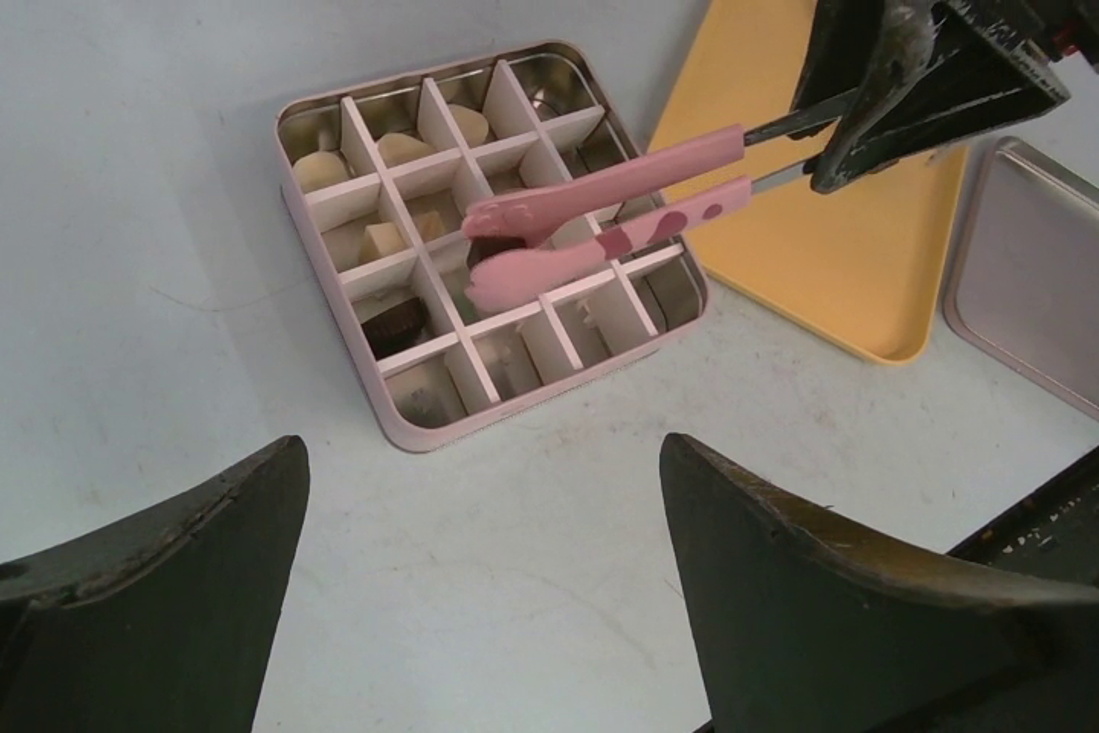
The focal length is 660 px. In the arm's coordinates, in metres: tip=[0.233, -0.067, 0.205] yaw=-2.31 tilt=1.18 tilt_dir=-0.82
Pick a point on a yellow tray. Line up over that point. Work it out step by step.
Yellow tray: pixel (837, 255)
Spot straight below the gripper: (411, 513)
Gap right in the image: about 0.282 m
Gap up in the image: about 0.176 m
Image right, in the arm's axes = (cos(yaw), sin(yaw)) = (cos(-2.31), sin(-2.31)) = (-0.674, -0.739)
Image up, in the arm's axes = (-sin(yaw), cos(yaw)) = (0.739, -0.674)
Move = gap right * image right + gap up * image up = 0.282 * (-0.674, -0.739) + 0.176 * (0.739, -0.674) = (-0.060, -0.327) m
Target = tip + move = (0.233, -0.067) + (-0.060, -0.327) = (0.173, -0.394) m
Length of the move = sqrt((-0.060)^2 + (-0.327)^2) = 0.332 m
Already lined up (within 0.02 m)? 0.332 >= 0.02, so no
